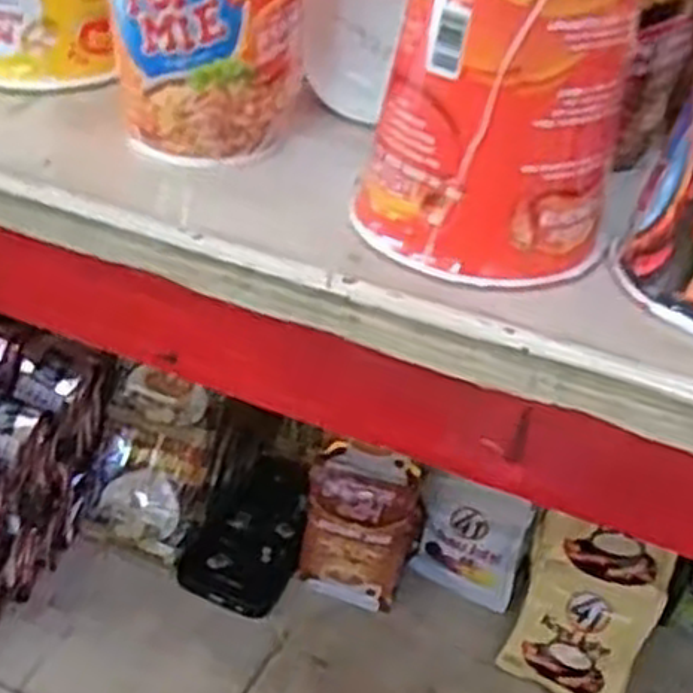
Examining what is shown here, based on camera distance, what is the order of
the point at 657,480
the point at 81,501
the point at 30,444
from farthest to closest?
1. the point at 81,501
2. the point at 30,444
3. the point at 657,480

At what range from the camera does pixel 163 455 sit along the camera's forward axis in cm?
76.4

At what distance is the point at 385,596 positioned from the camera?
2.519 ft

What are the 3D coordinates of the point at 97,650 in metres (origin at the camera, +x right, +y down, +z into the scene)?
(-0.182, 0.222, 0.700)

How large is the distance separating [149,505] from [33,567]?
100 millimetres

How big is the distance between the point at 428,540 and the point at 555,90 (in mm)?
486

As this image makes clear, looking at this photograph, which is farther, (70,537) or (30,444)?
(70,537)

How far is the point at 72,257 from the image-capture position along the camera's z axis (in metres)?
0.41

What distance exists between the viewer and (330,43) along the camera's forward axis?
0.50m

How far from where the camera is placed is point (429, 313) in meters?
0.37

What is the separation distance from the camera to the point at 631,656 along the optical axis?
0.70 meters

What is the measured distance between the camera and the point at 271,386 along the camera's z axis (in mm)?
408

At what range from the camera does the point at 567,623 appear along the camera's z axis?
0.71 meters

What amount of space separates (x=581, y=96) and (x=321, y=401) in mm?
143

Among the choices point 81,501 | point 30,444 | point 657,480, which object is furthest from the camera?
point 81,501

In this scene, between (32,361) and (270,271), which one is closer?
(270,271)

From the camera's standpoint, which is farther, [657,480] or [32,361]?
[32,361]

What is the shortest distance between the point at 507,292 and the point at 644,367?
0.07m

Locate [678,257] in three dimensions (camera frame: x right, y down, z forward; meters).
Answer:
(0.119, -0.030, 0.390)

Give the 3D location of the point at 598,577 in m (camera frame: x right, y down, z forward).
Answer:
(0.167, 0.157, 0.683)

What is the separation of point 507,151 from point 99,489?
0.50 m

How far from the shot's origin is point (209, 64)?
16.87 inches

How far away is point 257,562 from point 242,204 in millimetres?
422
